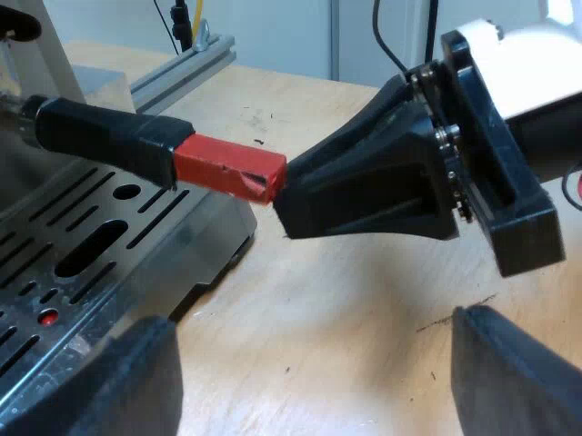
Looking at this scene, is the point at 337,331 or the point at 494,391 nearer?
the point at 494,391

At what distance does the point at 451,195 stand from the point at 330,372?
15.6 centimetres

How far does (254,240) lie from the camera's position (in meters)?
0.426

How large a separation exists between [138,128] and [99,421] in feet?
0.625

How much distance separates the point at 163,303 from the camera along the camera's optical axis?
33.0 centimetres

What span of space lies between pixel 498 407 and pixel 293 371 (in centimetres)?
24.1

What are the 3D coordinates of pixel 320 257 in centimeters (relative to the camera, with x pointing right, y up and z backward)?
(1.6, -1.9, -40.8)

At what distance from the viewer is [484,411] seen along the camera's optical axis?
10.3 cm

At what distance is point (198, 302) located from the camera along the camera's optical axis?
376 mm

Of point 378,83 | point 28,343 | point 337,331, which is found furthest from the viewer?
point 378,83

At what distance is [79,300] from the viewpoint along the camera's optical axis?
30.4 cm

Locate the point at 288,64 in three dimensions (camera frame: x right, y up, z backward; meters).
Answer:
(-0.023, 0.390, -1.292)

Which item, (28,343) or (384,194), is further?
(28,343)

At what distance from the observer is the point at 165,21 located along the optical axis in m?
1.200

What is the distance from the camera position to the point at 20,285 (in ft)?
1.029

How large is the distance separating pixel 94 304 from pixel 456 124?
209 mm

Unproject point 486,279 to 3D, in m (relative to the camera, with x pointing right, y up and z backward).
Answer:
(0.130, -0.033, -0.383)

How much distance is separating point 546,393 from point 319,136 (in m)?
0.484

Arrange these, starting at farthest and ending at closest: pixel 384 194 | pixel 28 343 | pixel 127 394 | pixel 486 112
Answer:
1. pixel 28 343
2. pixel 384 194
3. pixel 486 112
4. pixel 127 394

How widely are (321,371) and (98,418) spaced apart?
25.8cm

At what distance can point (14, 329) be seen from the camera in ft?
0.955

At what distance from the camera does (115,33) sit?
4.127 feet

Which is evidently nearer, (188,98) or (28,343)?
(28,343)
